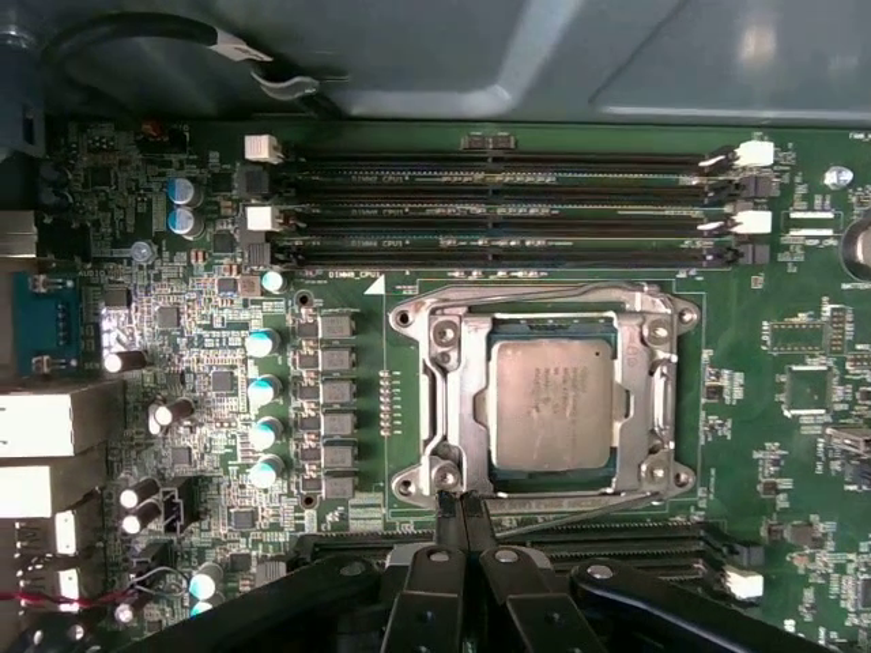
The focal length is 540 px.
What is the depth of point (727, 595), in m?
0.179
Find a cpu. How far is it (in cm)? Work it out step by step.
Position in the image: (551, 406)
Edge pixels: (549, 339), (549, 471)
Size in the image = 471 - 339 = 132 px
True size: about 4.3 cm
Depth = focal length * true size / size in the image = 540 * 4.3 / 132 = 17.6 cm
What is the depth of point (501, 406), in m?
0.175
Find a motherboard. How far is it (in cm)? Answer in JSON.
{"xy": [803, 313], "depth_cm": 18.6}
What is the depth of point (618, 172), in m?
0.177
